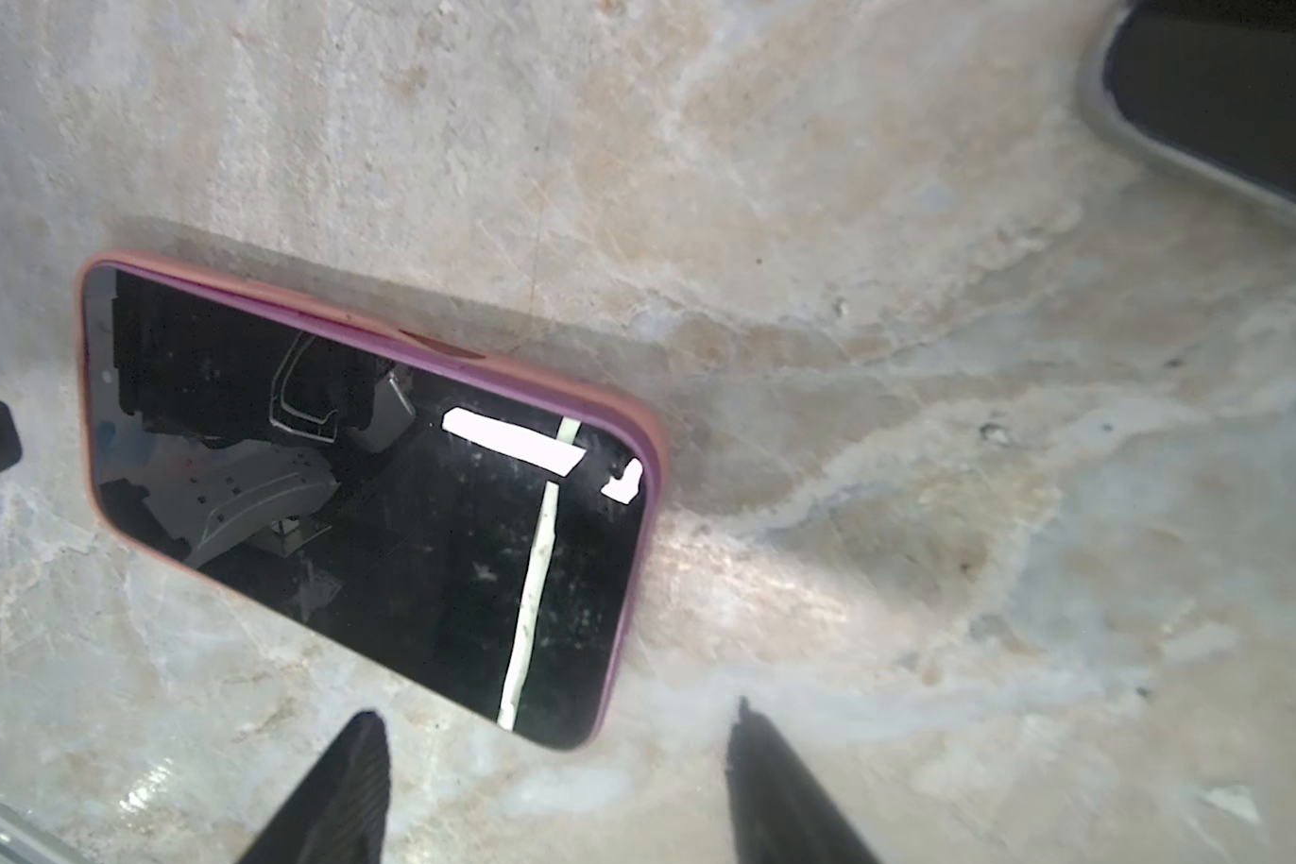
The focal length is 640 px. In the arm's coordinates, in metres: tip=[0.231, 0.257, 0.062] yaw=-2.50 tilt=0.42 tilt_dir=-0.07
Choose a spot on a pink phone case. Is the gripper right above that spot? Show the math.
Pink phone case: pixel (601, 406)
Where the gripper would land: (602, 628)
Offset right in the image ~ -0.002 m
Offset up in the image ~ 0.040 m
Image right, in the arm's axes = (cos(yaw), sin(yaw)) = (cos(-2.50), sin(-2.50)) = (-0.801, -0.598)
Image up, in the arm's axes = (-sin(yaw), cos(yaw)) = (0.598, -0.801)
Move = offset right * image right + offset up * image up = -0.002 * (-0.801, -0.598) + 0.040 * (0.598, -0.801) = (0.026, -0.031) m
New position = tip + move = (0.231, 0.257) + (0.026, -0.031) = (0.257, 0.226) m
Length of the move = sqrt(0.026**2 + (-0.031)**2) = 0.040 m
Lined up (within 0.02 m)? 0.040 >= 0.02, so no
